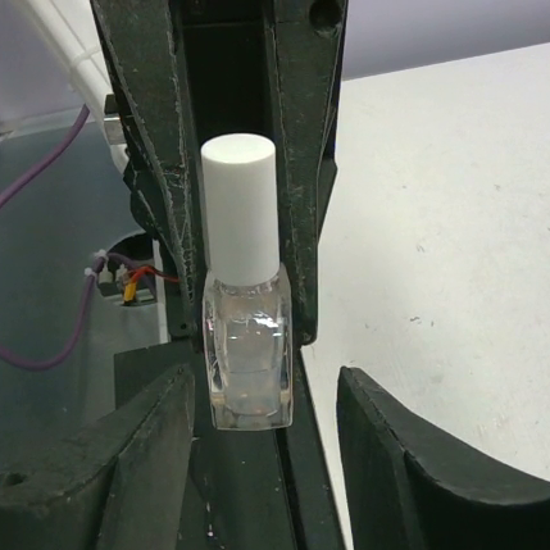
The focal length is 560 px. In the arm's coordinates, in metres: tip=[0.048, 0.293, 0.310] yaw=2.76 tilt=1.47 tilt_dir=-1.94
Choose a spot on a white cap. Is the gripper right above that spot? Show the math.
White cap: pixel (236, 154)
Where the gripper would land: (264, 375)
Offset right in the image ~ 0.002 m
Offset up in the image ~ 0.017 m
Image right, in the arm's axes = (cos(yaw), sin(yaw)) = (cos(2.76), sin(2.76)) = (-0.928, 0.372)
Image up, in the arm's axes = (-sin(yaw), cos(yaw)) = (-0.372, -0.928)
Move = offset right * image right + offset up * image up = 0.002 * (-0.928, 0.372) + 0.017 * (-0.372, -0.928) = (-0.008, -0.015) m
Goal = tip + move = (0.048, 0.293) + (-0.008, -0.015) = (0.040, 0.278) m
Distance to move = sqrt((-0.008)**2 + (-0.015)**2) = 0.017 m
Lined up (within 0.02 m)? 0.017 < 0.02, so yes
